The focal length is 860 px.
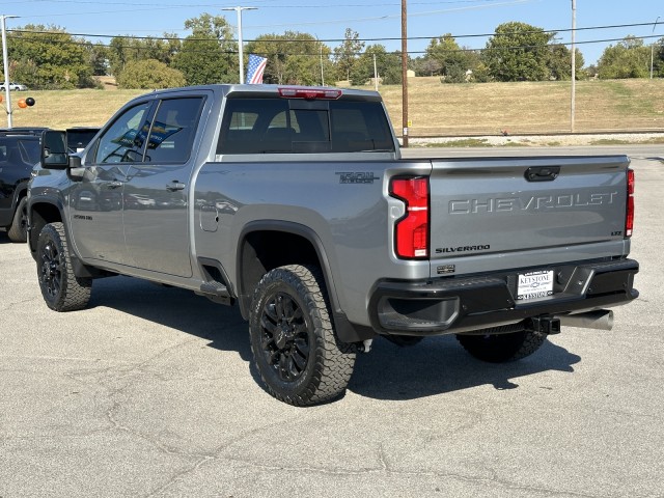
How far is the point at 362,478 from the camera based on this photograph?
4152 mm

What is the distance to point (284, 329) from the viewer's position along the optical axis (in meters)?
5.31

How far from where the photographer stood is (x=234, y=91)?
6176 millimetres

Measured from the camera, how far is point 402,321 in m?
4.54

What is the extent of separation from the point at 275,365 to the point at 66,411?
4.29ft

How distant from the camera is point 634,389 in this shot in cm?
559

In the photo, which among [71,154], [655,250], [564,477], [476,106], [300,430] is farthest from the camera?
[476,106]

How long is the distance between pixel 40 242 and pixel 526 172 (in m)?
5.41

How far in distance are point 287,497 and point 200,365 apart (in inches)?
98.7

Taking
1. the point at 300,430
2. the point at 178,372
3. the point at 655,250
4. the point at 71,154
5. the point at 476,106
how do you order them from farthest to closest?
the point at 476,106 > the point at 655,250 > the point at 71,154 > the point at 178,372 > the point at 300,430

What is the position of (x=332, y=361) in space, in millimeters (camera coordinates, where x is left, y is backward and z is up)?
(-3, -5012, -659)

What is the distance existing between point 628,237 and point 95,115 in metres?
71.2

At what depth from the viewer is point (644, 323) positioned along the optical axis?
752 centimetres

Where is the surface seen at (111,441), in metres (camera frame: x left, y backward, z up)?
(1.21, -4.72, -1.06)

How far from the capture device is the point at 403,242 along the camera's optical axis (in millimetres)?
4445

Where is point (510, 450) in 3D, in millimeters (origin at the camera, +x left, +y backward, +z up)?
(-943, -4512, -1063)

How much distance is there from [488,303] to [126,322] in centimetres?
427

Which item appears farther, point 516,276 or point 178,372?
point 178,372

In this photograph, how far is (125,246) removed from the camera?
274 inches

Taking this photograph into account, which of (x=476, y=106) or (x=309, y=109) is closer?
(x=309, y=109)

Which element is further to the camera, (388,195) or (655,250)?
(655,250)

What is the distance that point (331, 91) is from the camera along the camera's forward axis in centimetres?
672

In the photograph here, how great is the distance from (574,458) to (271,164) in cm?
248
